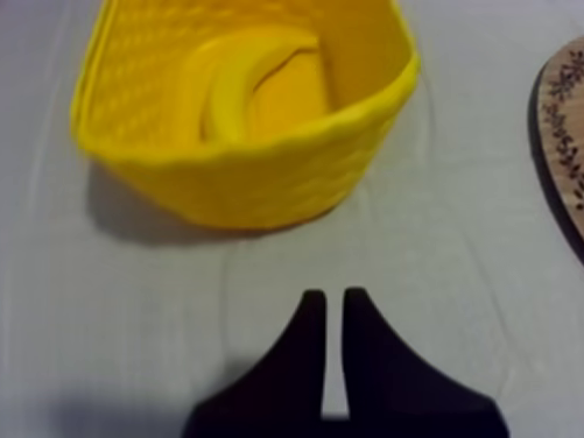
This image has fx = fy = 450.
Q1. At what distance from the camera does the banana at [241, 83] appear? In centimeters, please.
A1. 35 centimetres.

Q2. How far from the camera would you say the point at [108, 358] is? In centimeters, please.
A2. 28 centimetres.

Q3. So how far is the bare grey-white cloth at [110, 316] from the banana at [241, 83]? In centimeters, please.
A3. 21 centimetres.

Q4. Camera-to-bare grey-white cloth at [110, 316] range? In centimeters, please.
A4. 29 centimetres.

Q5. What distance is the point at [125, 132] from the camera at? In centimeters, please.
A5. 29 centimetres.

